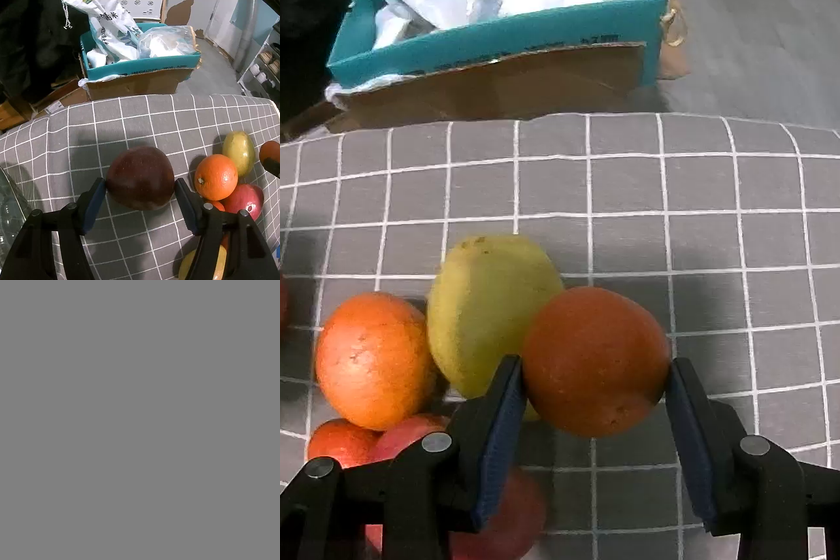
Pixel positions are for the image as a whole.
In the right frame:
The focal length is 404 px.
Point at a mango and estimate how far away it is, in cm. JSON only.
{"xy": [488, 303], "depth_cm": 14.1}
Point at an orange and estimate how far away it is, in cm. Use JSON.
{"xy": [596, 358], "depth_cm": 10.0}
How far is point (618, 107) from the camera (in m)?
0.465
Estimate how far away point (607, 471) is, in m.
0.173
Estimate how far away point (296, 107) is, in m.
0.587
